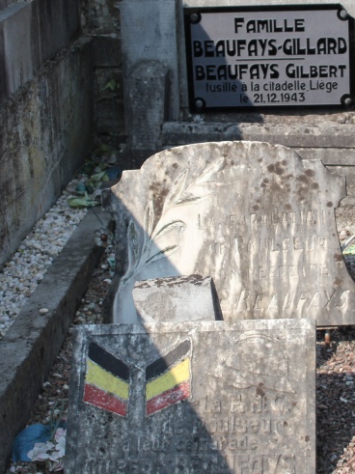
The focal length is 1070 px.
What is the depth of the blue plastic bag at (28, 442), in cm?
380.7
